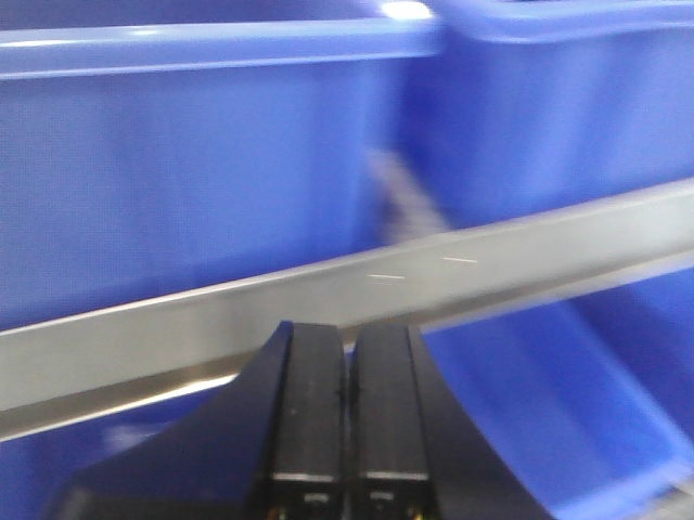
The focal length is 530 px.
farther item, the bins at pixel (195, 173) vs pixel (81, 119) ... bins at pixel (195, 173)
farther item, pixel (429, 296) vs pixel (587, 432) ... pixel (587, 432)
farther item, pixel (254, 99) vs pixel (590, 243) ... pixel (590, 243)
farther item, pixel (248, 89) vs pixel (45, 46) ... pixel (248, 89)
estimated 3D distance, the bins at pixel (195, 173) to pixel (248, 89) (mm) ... 51
